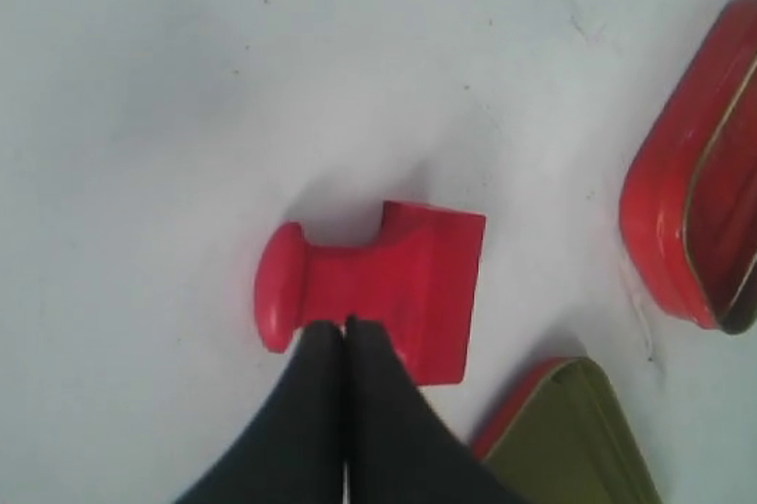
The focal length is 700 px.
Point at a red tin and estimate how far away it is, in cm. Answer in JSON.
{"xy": [733, 137], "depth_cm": 27.8}
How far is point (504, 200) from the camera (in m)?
0.21
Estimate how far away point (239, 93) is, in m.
0.15
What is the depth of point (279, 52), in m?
0.16
